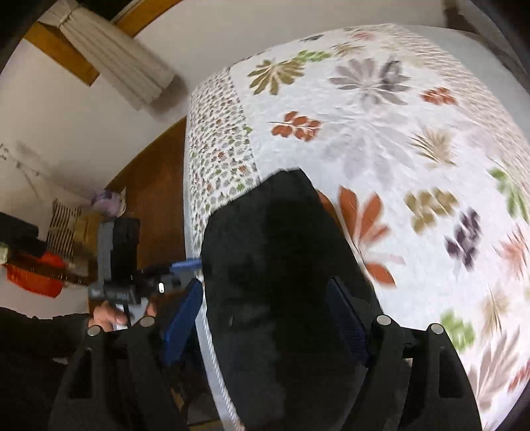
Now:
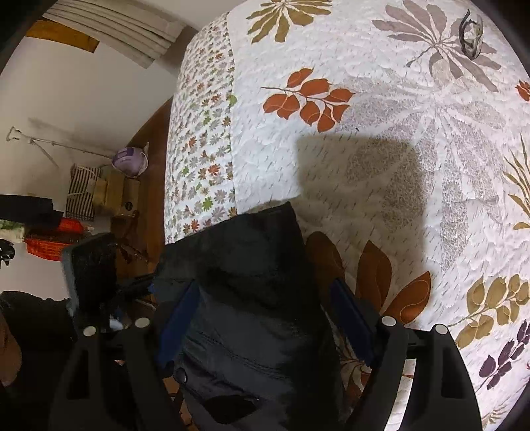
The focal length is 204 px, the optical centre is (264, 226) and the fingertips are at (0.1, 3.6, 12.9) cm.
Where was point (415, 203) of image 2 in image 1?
[359, 165]
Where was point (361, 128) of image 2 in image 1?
[326, 138]
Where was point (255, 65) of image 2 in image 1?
[261, 108]
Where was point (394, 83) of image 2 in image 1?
[341, 114]
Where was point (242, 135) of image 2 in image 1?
[260, 148]
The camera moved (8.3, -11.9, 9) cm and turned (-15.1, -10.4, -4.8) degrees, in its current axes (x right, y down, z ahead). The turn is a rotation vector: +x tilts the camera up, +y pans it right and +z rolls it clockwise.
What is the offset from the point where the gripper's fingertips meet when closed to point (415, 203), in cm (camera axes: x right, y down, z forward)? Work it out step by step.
Same point in image 1: (359, 165)
Lens distortion: too large to triangulate
Depth by eye ≈ 11.2 cm
Right of the camera ≈ 10.4 cm
Down from the camera ≈ -1.6 cm
From the fingertips = (right, down, depth) − fingertips = (10.4, -1.6, 11.2) − (0.1, 3.6, 12.9) = (10.3, -5.2, -1.7) cm
Between the fingers? no
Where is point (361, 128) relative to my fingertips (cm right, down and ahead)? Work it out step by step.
Same point in image 1: (326, 138)
Lens distortion: too large to triangulate
Depth by eye ≈ 13.1 cm
Right of the camera ≈ 7.4 cm
Down from the camera ≈ -7.5 cm
From the fingertips = (right, down, depth) − fingertips = (7.4, -7.5, 13.1) − (0.1, 3.6, 12.9) = (7.3, -11.1, 0.2) cm
Between the fingers? no
